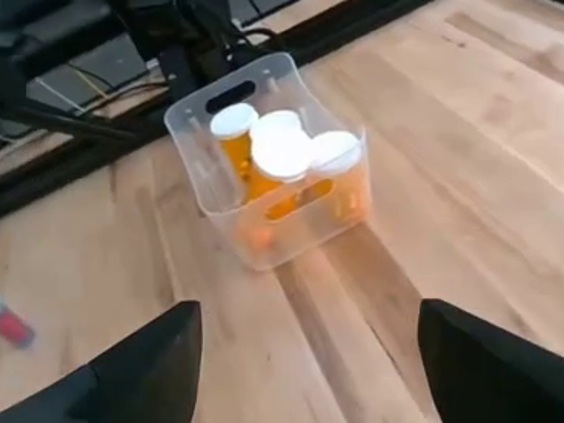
- Does the TCP fall short of the white cap at (234, 119) after 70cm along its heading? Return a boolean.
= false
- I need to line up with the white cap at (234, 119). How far sideways? Measure in cm. Use signs: + is right.
= -4.5
